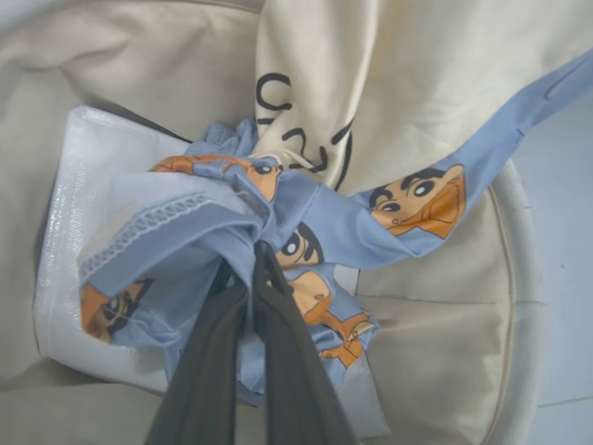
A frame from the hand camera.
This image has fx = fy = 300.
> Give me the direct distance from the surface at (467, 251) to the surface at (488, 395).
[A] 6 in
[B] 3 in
[B]
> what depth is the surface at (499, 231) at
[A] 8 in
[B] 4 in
[A]
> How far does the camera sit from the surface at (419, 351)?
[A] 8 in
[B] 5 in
[A]
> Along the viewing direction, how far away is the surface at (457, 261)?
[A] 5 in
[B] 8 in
[B]
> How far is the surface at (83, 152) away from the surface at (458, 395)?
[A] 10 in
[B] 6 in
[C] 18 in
[A]
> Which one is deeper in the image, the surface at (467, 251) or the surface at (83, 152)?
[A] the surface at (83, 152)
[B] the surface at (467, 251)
[B]
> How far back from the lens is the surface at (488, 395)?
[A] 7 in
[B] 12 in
[A]
